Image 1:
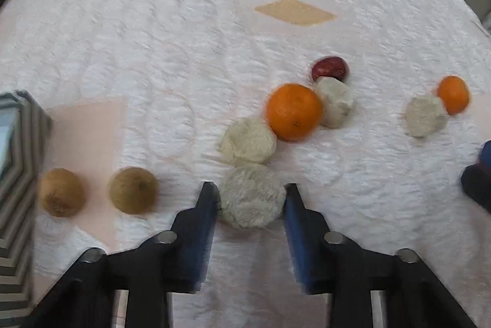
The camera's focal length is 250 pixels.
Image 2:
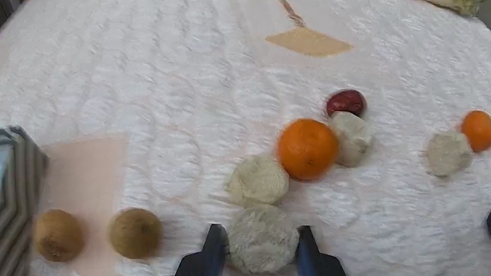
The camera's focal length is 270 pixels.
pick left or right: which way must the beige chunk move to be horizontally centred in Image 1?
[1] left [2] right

[1] left

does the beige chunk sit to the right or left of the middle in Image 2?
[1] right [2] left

[1] right

